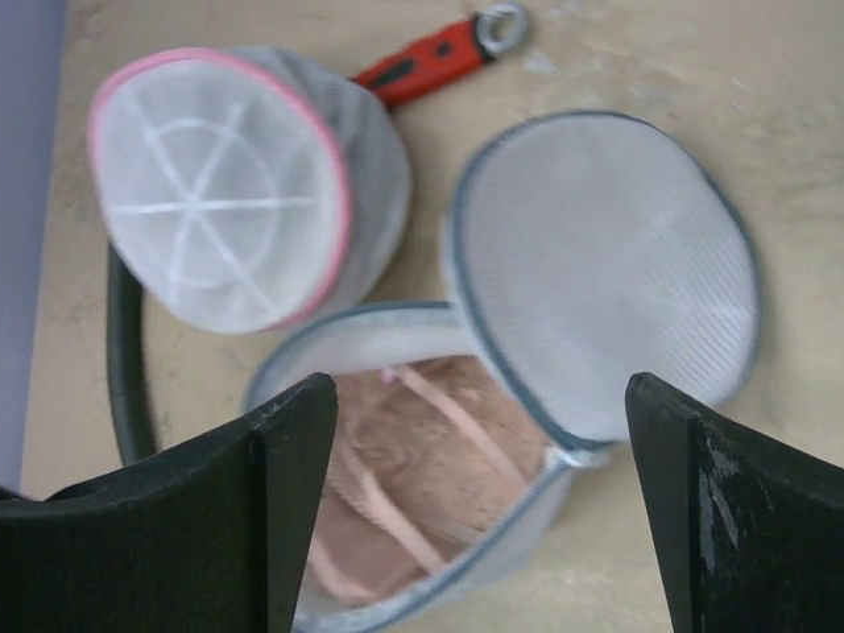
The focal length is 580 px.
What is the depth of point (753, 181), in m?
0.297
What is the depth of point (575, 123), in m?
0.274
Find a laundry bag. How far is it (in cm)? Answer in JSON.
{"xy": [248, 152], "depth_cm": 30.5}
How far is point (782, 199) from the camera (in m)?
0.291
